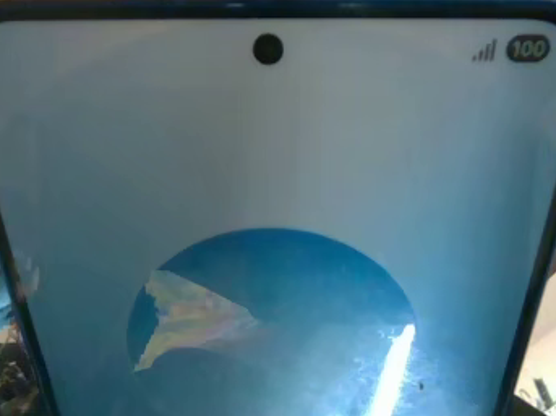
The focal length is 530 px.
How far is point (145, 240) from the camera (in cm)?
7.2
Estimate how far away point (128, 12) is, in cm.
6.0
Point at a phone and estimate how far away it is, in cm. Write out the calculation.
Position in the image: (274, 167)
Opposite edges: (2, 259), (550, 259)
Span in the image = 550 - 2 = 548 px
Actual span ≈ 7.6 cm
Distance from the camera = focal length · actual span / span in the image = 530 · 7.6 / 548 = 7.4 cm
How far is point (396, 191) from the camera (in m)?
0.068
